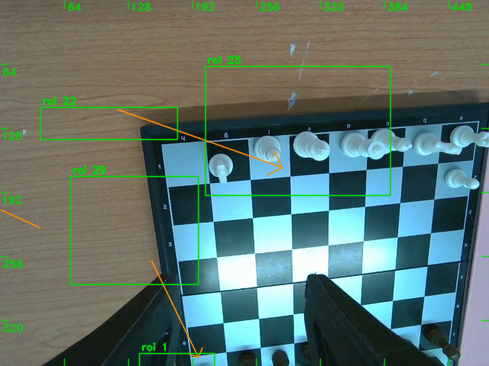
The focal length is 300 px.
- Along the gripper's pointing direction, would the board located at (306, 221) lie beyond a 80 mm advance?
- Yes.
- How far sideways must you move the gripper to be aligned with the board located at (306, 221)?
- Right 51 mm.
